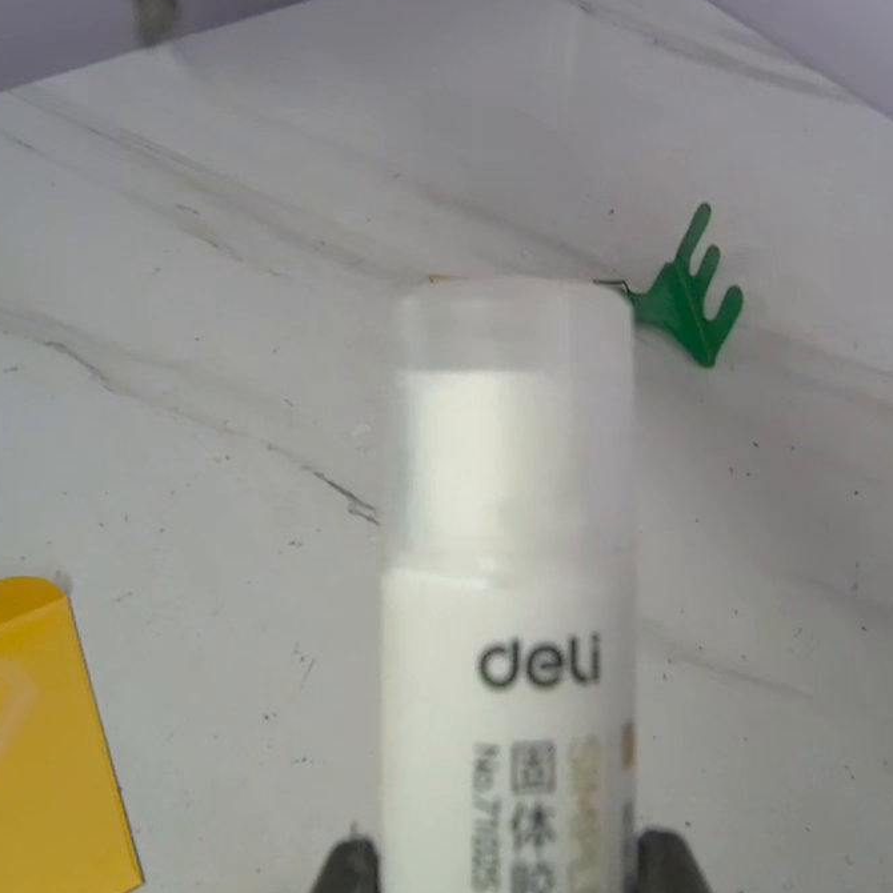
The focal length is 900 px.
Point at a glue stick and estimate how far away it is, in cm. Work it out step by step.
Position in the image: (509, 585)
Endpoints: (381, 736), (633, 736)
Apparent size = 633 - 381 = 252 px
Actual size ≈ 2.3 cm
Depth = focal length × actual size / apparent size = 900 × 2.3 / 252 = 8.2 cm
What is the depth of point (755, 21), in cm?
70.2
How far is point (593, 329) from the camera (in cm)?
8.4
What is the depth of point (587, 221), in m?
0.52
